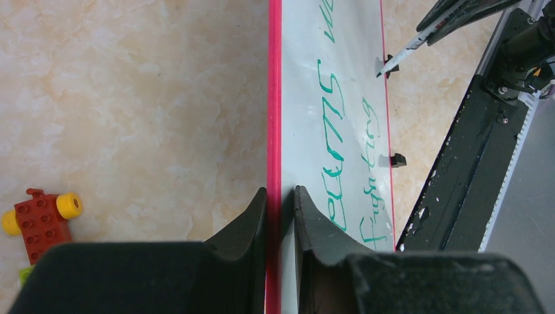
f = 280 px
Moving sideways, through which edge could the marker at 417,42 leave the frame after the shorter trip: right or left?
a. left
b. right
Answer: b. right
Splitting the photo into two halves along a vertical line through the gripper, is the marker at 417,42 found in the right or left part?
a. left
b. right
Answer: b. right
